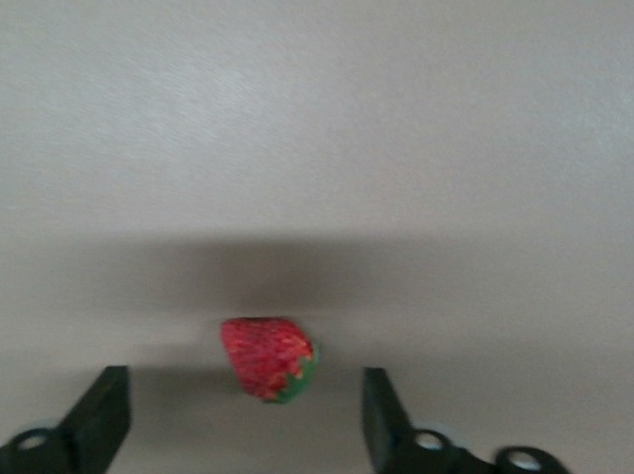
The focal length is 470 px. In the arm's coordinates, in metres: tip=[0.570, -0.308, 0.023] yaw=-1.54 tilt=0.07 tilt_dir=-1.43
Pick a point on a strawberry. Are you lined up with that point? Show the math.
Strawberry: pixel (273, 355)
Going straight down, the gripper lands at: (245, 369)
Offset right in the image ~ 0.011 m
Offset up in the image ~ 0.006 m
Image right, in the arm's axes = (cos(yaw), sin(yaw)) = (cos(-1.54), sin(-1.54)) = (0.031, -1.000)
Image up, in the arm's axes = (-sin(yaw), cos(yaw)) = (1.000, 0.031)
Move = offset right * image right + offset up * image up = 0.011 * (0.031, -1.000) + 0.006 * (1.000, 0.031) = (0.006, -0.011) m
Target = tip + move = (0.570, -0.308) + (0.006, -0.011) = (0.576, -0.319) m
Distance to move = sqrt(0.006**2 + (-0.011)**2) = 0.013 m
Lined up (within 0.02 m)? 0.013 < 0.02, so yes
